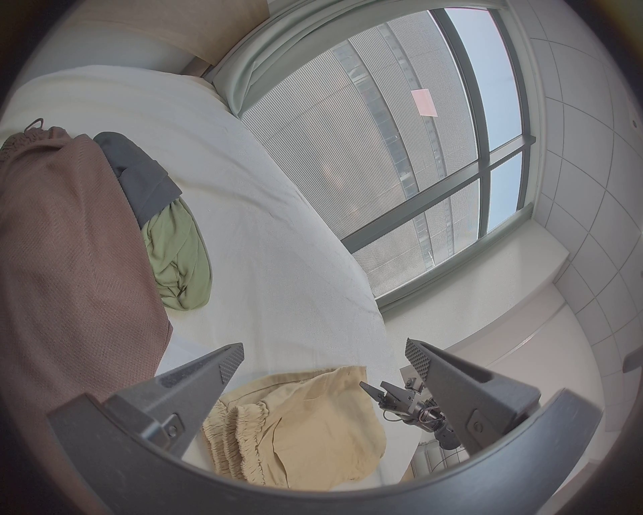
> Say the depth of the spot at pixel column 273, row 145. A rough figure will do.
About 94 cm
> Say the depth of the spot at pixel column 300, row 238. A rough figure will do.
About 64 cm
> Say the depth of the spot at pixel column 289, row 222. A rough figure will do.
About 63 cm
> Say the depth of the spot at pixel column 275, row 132. A rough figure will do.
About 89 cm
> Say the depth of the spot at pixel column 472, row 175. A rough figure will do.
About 115 cm
> Say the depth of the spot at pixel column 421, row 295. A rough figure will do.
About 192 cm
> Give me the direct distance from the spot at pixel column 300, row 238 to the spot at pixel column 426, row 337. A rough figure will do.
About 189 cm
> Tell me how far into the scene the spot at pixel column 426, row 337 sits, measured from the camera. A rough figure will do.
About 167 cm
